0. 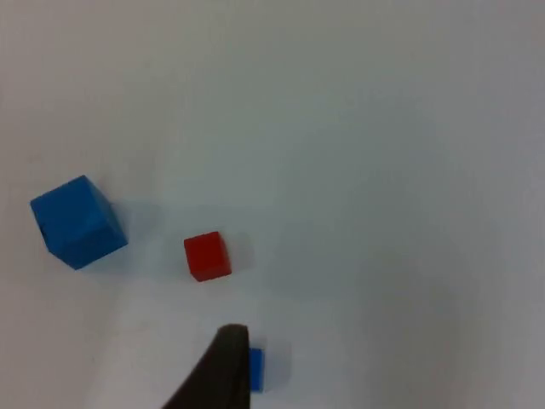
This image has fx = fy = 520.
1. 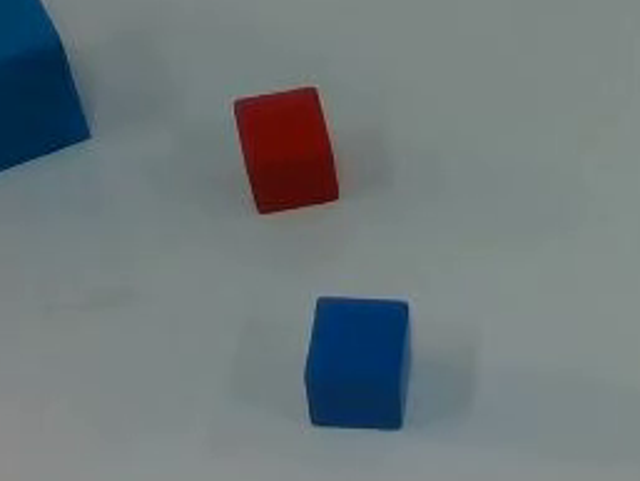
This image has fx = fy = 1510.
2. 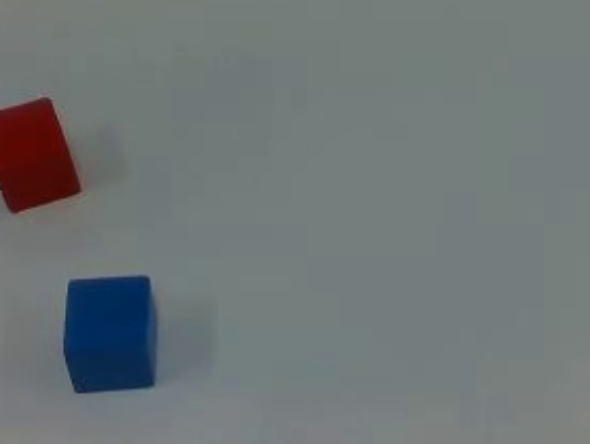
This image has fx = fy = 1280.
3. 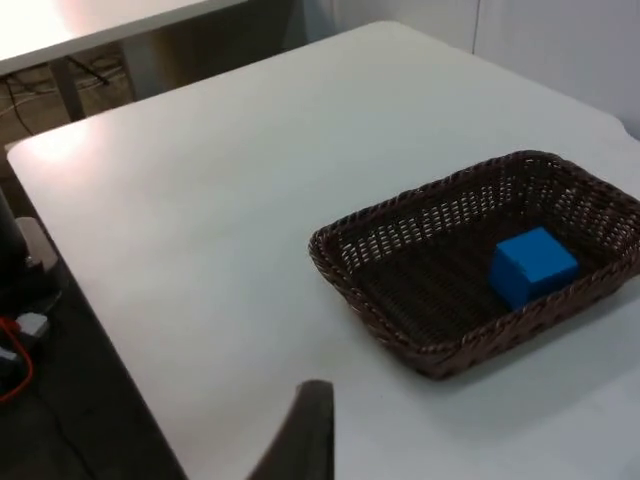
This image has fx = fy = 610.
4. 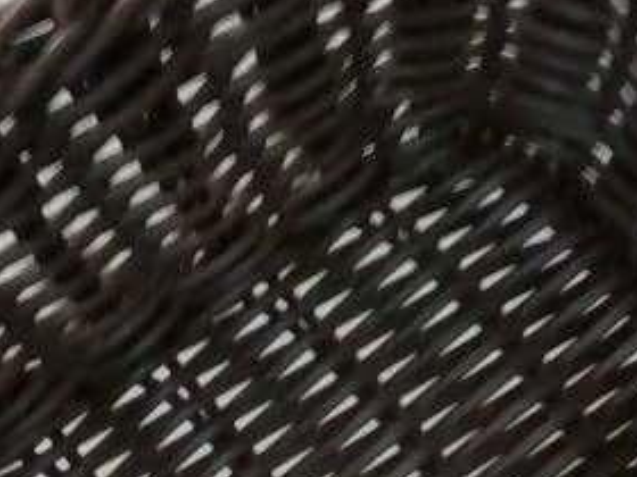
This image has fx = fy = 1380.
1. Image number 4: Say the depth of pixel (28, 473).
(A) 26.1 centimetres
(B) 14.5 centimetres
(A)
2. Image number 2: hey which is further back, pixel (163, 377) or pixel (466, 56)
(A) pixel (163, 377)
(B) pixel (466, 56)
(B)
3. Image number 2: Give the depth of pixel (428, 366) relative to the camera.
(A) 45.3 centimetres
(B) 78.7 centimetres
(A)
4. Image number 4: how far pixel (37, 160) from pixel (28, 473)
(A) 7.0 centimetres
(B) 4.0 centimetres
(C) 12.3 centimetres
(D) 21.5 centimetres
(A)
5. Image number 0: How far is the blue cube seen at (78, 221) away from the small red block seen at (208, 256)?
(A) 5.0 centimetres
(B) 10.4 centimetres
(B)
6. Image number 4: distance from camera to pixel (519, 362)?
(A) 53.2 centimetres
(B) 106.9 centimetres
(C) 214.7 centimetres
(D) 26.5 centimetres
(D)
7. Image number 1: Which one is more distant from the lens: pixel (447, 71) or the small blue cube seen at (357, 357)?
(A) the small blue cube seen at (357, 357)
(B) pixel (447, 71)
(B)
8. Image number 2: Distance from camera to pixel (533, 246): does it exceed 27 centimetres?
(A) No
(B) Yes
(B)
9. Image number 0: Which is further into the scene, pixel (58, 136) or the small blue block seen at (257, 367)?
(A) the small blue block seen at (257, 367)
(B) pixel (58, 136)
(B)
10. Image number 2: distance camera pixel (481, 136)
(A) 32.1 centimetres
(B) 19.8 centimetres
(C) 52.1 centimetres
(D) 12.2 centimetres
(C)
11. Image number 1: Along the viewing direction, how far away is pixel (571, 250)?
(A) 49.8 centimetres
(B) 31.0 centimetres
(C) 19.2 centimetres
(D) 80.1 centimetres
(A)
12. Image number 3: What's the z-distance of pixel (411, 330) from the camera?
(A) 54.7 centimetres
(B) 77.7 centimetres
(A)
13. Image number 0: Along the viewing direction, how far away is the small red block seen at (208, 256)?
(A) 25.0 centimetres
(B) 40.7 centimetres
(B)
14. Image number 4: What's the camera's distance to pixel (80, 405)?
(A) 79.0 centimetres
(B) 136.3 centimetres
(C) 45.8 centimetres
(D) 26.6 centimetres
(D)
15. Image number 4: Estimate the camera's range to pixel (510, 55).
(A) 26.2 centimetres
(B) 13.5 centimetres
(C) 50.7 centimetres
(A)
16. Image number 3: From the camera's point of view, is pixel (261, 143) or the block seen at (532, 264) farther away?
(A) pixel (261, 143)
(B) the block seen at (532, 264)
(A)
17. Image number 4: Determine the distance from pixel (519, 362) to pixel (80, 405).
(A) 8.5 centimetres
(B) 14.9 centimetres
(A)
